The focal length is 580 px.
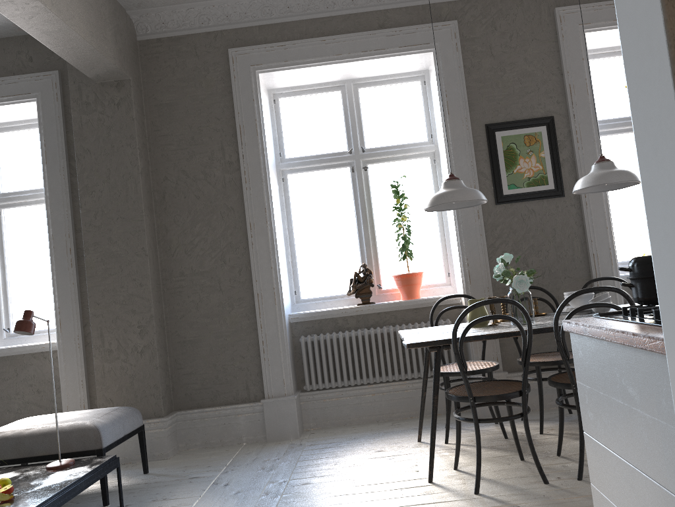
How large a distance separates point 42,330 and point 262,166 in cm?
232

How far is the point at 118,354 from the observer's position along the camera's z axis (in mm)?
4195

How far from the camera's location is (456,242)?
441 centimetres

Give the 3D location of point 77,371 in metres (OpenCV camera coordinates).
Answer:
(-2.13, 0.88, 4.37)

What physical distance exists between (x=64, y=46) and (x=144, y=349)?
82.1 inches

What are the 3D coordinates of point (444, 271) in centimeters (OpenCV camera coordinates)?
(67, 15, 477)

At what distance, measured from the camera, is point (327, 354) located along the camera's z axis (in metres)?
4.57

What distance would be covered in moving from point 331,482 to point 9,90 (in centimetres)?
381

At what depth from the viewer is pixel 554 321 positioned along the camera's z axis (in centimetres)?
284

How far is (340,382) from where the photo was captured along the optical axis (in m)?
4.46

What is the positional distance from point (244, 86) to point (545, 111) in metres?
2.29

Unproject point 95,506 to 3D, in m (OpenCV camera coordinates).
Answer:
(-1.49, 1.41, 3.27)

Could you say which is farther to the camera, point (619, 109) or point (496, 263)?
point (619, 109)

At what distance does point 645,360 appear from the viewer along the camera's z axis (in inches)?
53.9

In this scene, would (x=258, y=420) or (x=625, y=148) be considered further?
(x=625, y=148)

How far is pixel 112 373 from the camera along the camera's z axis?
4.19 metres

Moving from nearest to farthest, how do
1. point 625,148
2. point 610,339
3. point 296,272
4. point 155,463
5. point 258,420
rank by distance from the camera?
point 610,339
point 155,463
point 258,420
point 296,272
point 625,148

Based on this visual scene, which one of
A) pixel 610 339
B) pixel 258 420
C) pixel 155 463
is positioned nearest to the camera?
pixel 610 339

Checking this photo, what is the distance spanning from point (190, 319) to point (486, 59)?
2991 millimetres

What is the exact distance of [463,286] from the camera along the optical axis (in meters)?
4.36

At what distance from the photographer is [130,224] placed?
4248 millimetres

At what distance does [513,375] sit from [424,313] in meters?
0.80

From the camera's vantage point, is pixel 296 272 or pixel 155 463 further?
pixel 296 272
